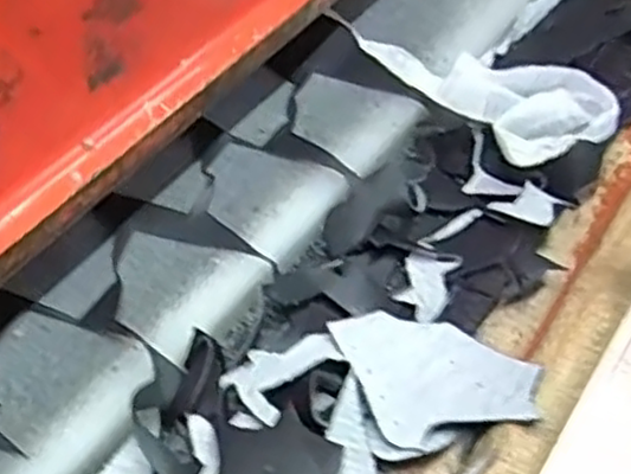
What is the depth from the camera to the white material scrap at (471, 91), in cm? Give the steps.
Opposite edges: (358, 47), (616, 97)
Actual size across the view ≈ 23.1 cm
Size in pixels = √((616 - 358)² + (97 - 47)²) = 263 px
Focal length ≈ 830 px
Distance from the camera = focal length · actual size / size in pixels = 830 · 23.1 / 263 = 72.9 cm
